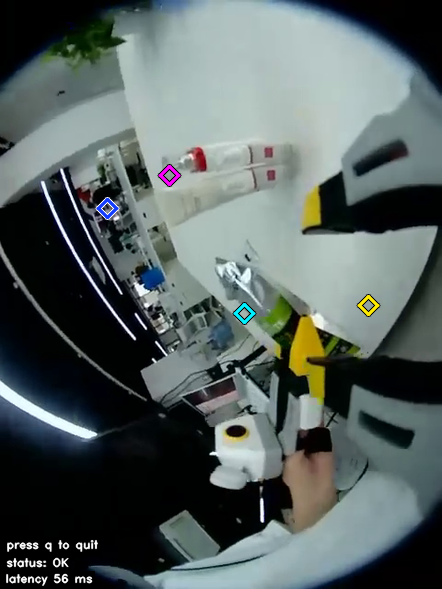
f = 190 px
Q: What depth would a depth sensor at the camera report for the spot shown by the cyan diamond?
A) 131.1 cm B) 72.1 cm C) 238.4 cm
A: B
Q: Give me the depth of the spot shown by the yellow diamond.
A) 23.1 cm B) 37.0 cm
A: A
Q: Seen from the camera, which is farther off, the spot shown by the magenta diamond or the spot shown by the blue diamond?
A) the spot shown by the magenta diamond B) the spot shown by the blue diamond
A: B
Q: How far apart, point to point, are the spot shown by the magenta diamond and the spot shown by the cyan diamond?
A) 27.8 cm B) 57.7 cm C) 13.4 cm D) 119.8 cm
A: B
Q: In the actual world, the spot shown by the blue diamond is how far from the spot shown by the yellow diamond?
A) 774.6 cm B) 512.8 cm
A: B
